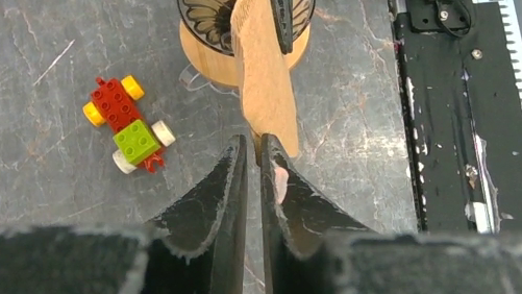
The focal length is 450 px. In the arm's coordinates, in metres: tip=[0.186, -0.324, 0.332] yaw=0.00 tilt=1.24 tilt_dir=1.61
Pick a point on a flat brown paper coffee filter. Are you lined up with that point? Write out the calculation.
Flat brown paper coffee filter: at (269, 68)
Going straight down, the gripper lands at: (294, 218)
Offset right in the picture ~ 0.005 m (measured parallel to the ground, though from here the point appears left of the landing spot)
Offset up in the picture ~ 0.029 m
Picture right, in the arm's axes = (cos(yaw), sin(yaw)) = (cos(0.00), sin(0.00)) = (1.000, 0.000)
Picture up, in the arm's axes = (-sin(yaw), cos(yaw)) = (0.000, 1.000)
Move = offset right * picture right + offset up * picture up = 0.005 * (1.000, 0.000) + 0.029 * (0.000, 1.000) = (0.005, 0.029) m
Goal = tip + move = (0.186, -0.324) + (0.005, 0.029) = (0.191, -0.295) m
Distance to move = sqrt(0.005**2 + 0.029**2) = 0.029 m
Lined up (within 0.02 m)? 0.029 >= 0.02, so no
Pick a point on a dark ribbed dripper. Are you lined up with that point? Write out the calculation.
Dark ribbed dripper: at (210, 5)
Going straight down, the gripper lands at: (294, 218)
Offset right in the picture ~ -0.061 m
Offset up in the picture ~ 0.170 m
Picture right, in the arm's axes = (cos(yaw), sin(yaw)) = (cos(0.00), sin(0.00)) = (1.000, 0.000)
Picture up, in the arm's axes = (-sin(yaw), cos(yaw)) = (0.000, 1.000)
Move = offset right * picture right + offset up * picture up = -0.061 * (1.000, 0.000) + 0.170 * (0.000, 1.000) = (-0.061, 0.170) m
Goal = tip + move = (0.186, -0.324) + (-0.061, 0.170) = (0.125, -0.154) m
Distance to move = sqrt((-0.061)**2 + 0.170**2) = 0.181 m
Lined up (within 0.02 m)? 0.181 >= 0.02, so no
